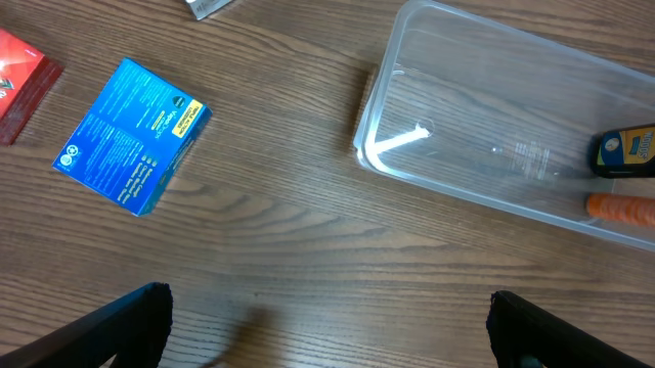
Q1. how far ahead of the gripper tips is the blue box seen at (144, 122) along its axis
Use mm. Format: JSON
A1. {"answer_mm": 205}

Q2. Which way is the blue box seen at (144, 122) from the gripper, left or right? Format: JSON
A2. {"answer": "left"}

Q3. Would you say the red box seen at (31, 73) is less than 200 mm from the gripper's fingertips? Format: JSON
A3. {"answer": false}

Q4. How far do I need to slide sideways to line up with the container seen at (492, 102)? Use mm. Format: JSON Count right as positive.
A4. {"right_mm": 175}

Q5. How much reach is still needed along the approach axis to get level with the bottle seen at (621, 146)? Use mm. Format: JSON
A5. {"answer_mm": 245}

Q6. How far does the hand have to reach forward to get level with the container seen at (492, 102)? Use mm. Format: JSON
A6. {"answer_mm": 284}

